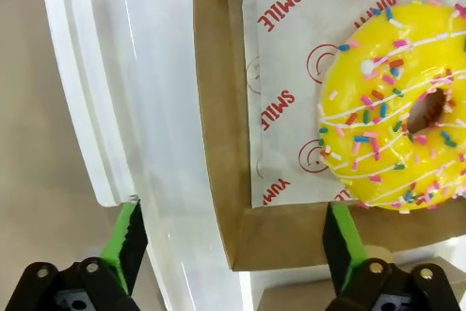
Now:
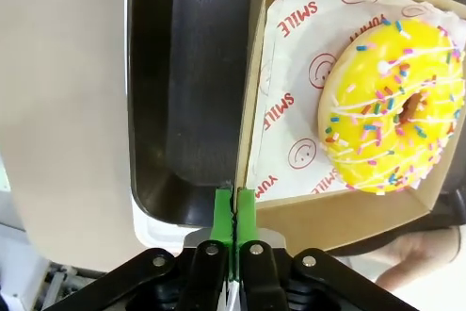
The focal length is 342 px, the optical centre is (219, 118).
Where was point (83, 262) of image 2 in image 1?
out of view
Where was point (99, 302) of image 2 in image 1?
on the gripper
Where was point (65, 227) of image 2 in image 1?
out of view
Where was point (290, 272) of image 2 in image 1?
on the gripper
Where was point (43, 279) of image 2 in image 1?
out of view
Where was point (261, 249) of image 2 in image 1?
on the gripper
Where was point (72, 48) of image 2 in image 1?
out of view
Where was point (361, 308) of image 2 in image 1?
on the gripper
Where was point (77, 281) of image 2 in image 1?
out of view
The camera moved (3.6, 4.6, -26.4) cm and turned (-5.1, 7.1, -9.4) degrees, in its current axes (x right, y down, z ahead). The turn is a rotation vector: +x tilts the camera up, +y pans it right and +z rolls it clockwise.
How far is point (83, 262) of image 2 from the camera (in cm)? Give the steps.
Same point in image 1: out of view, so can't triangulate
Depth ≈ 60.8 cm
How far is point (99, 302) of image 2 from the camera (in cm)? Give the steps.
Same point in image 1: it moves with the camera, so can't triangulate
Depth ≈ 7.9 cm
